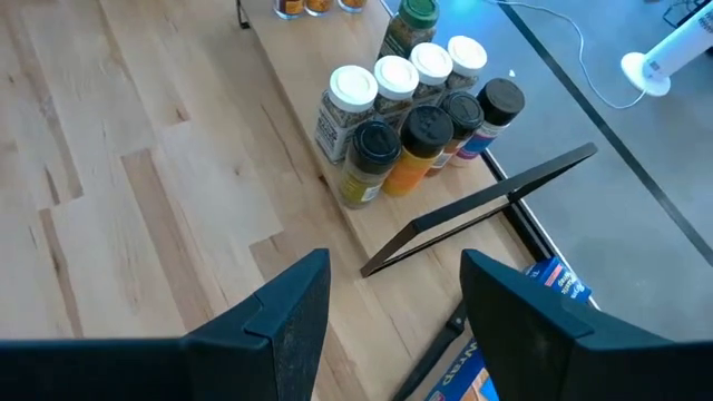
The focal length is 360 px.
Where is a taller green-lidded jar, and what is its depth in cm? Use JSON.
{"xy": [412, 23], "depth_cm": 39.1}
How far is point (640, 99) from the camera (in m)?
1.910
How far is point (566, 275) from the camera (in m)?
0.412
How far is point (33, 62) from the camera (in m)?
0.432
